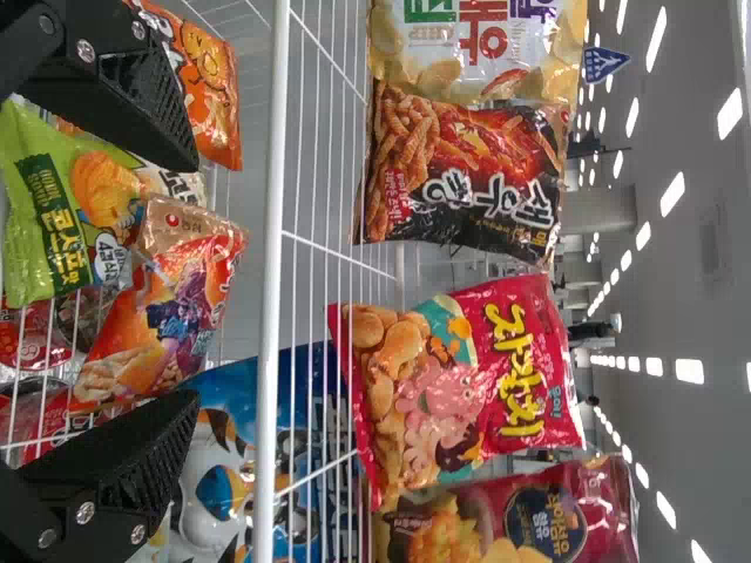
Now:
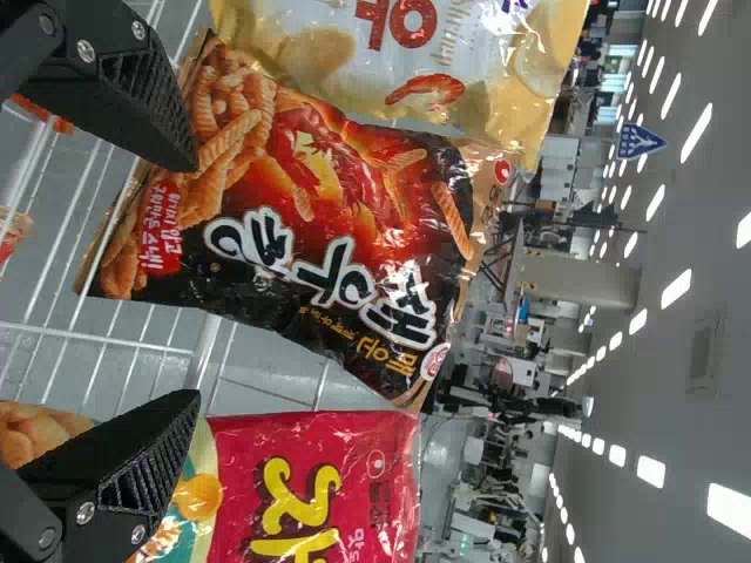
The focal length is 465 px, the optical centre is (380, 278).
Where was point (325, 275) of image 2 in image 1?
[492, 196]
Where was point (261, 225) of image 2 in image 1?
[452, 178]
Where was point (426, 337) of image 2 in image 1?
[549, 220]
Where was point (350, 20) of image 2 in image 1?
[456, 51]
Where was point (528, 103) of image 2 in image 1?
[565, 72]
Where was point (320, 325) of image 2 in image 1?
[487, 230]
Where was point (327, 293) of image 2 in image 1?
[494, 207]
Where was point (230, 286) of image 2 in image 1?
[439, 218]
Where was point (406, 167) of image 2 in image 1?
[513, 128]
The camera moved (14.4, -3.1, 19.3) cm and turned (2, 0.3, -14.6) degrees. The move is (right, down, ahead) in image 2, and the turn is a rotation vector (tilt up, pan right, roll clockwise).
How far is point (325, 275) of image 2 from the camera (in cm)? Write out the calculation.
In image 1: (492, 196)
Lens distortion: small
Without the rotation = (492, 196) rotated by (-2, -0.3, 14.6) degrees = (504, 243)
Shift in x = 504 − 325 = 179 px
Pixels from centre = 504 − 380 = 124 px
Depth = (focal length × move right − pixels from centre × move ahead) ÷ shift = (465 × 14.4 − 124 × 19.3) ÷ 179 = (6696 − 2393.2) ÷ 179 = 4302.8 ÷ 179 = 24.0 cm
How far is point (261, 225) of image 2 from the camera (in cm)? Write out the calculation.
In image 1: (452, 178)
Lens distortion: small
Without the rotation = (452, 178) rotated by (-2, -0.3, 14.6) degrees = (470, 216)
Shift in x = 470 − 261 = 209 px
Pixels from centre = 470 − 380 = 90 px
Depth = (focal length × move right − pixels from centre × move ahead) ÷ shift = (465 × 14.4 − 90 × 19.3) ÷ 209 = (6696 − 1737) ÷ 209 = 4959 ÷ 209 = 23.7 cm
